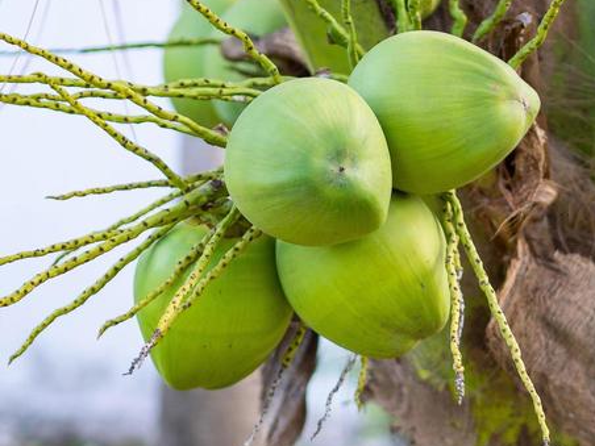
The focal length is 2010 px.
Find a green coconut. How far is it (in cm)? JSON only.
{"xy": [442, 108], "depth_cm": 211.5}
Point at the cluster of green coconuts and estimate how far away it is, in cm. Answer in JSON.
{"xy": [332, 183], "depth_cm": 203.1}
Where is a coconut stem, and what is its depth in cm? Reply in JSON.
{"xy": [499, 319], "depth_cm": 220.6}
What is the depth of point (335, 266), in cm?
217.7
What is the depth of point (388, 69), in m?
2.152
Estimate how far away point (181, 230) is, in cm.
230.0
